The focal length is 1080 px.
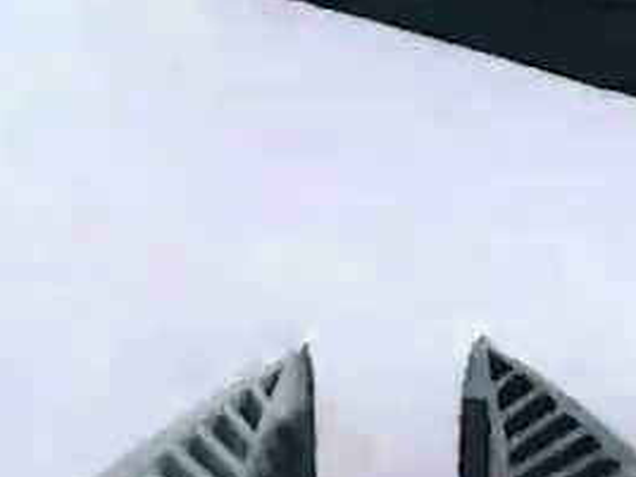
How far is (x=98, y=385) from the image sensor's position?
297 mm

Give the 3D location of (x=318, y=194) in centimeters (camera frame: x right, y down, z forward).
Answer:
(0.0, -1.4, 34.3)

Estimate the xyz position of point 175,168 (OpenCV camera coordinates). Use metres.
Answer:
(-0.044, -0.022, 0.338)

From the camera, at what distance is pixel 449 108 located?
14.60 inches

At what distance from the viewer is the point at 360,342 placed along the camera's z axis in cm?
31.7

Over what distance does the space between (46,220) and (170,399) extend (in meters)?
0.067

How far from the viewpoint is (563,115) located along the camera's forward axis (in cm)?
37.9

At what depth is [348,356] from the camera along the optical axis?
31.4 cm

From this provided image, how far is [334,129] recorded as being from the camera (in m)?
0.358

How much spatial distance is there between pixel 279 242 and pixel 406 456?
0.075 m

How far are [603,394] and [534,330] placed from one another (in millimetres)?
27

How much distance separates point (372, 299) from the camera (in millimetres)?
326

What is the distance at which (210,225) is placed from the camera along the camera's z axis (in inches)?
12.98

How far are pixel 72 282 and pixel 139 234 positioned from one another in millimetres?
24

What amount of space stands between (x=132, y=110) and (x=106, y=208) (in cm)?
3.8

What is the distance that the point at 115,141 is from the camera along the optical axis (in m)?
0.340

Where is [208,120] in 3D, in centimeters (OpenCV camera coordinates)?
(-3.6, -3.8, 35.0)
